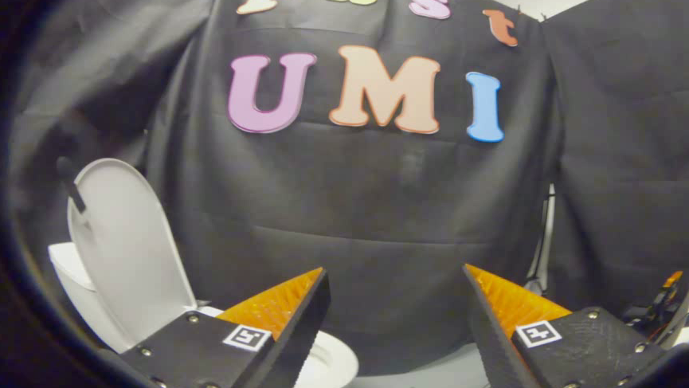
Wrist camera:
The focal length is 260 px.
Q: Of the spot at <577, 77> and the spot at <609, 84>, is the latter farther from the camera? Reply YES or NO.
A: NO
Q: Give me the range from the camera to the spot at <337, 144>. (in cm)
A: 81.5 centimetres
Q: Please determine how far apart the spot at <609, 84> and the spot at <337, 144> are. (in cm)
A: 118.6 centimetres
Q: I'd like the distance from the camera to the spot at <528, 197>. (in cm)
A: 86.3 centimetres
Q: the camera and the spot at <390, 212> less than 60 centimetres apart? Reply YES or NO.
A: NO
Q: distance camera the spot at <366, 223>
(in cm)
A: 83.7 centimetres
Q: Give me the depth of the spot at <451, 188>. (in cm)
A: 83.8 centimetres
